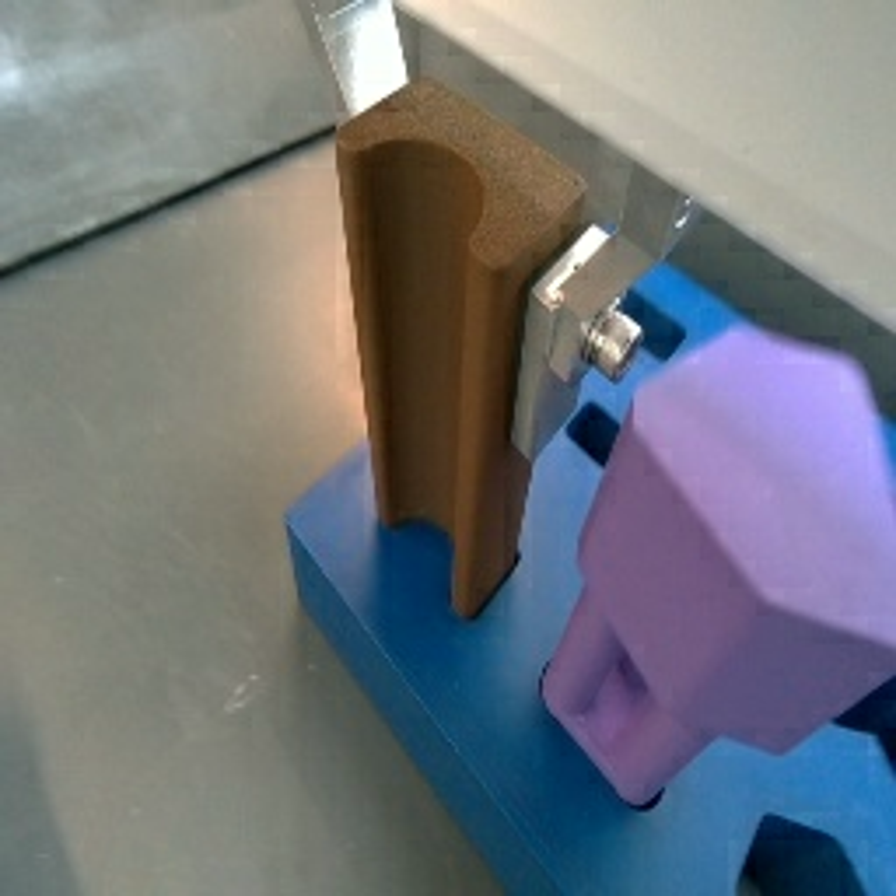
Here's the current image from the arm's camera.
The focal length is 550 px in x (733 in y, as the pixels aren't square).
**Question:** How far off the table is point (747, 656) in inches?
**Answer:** 5.4 inches.

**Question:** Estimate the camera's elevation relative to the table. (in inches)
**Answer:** 9.0 inches.

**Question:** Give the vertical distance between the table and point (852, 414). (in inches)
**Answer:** 5.9 inches.

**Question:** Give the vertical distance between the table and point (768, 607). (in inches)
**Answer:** 5.8 inches.

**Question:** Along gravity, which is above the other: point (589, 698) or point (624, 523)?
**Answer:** Point (624, 523).

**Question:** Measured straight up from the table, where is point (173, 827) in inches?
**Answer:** 0.0 inches.

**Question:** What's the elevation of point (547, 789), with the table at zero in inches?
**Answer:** 2.0 inches.

